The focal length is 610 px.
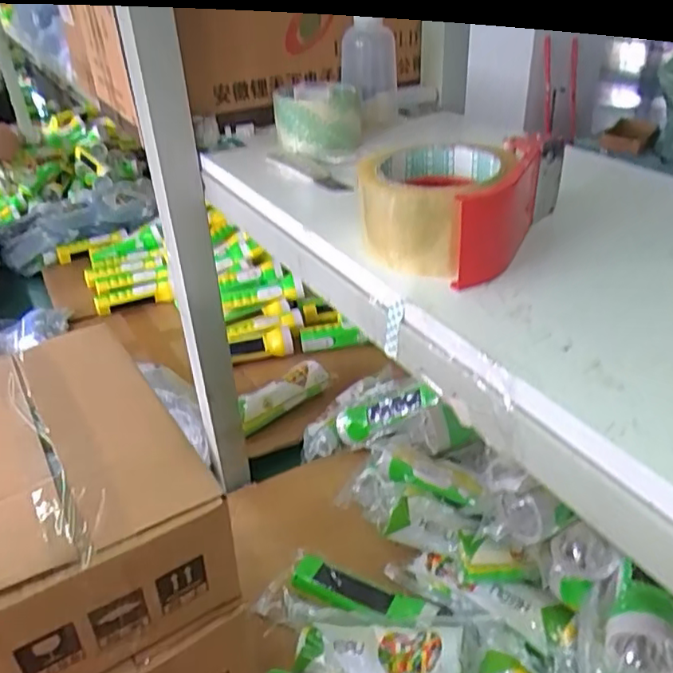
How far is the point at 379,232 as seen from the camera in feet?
1.268

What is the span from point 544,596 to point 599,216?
0.358m

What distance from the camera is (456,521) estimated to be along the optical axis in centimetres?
63.6

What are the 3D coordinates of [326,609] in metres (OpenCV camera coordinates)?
(-0.011, 0.298, 0.661)

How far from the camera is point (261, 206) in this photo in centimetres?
54.2

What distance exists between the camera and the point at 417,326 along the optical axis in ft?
1.157

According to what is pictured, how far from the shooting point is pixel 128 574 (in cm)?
39.0

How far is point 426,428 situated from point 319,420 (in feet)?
0.912

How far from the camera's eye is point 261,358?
3.747 feet

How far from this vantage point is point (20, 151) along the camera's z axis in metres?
1.759

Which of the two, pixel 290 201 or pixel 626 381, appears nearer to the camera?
pixel 626 381

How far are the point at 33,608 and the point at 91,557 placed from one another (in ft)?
0.134

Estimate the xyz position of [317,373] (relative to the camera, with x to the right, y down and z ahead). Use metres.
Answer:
(-0.031, 0.062, 1.014)

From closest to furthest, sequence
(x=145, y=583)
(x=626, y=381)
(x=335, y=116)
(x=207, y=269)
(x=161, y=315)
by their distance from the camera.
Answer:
(x=626, y=381)
(x=145, y=583)
(x=335, y=116)
(x=207, y=269)
(x=161, y=315)

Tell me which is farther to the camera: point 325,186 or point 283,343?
point 283,343

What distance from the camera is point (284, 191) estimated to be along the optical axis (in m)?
0.558

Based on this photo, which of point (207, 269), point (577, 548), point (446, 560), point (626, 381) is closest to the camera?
point (626, 381)

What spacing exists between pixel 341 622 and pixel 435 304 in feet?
1.447

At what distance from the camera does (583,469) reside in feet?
0.872

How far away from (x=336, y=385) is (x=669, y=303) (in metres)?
0.693

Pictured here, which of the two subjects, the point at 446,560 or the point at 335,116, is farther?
the point at 446,560

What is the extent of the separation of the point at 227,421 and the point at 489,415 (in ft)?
1.865

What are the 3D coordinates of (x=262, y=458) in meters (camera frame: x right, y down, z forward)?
(-0.113, 0.188, 0.928)
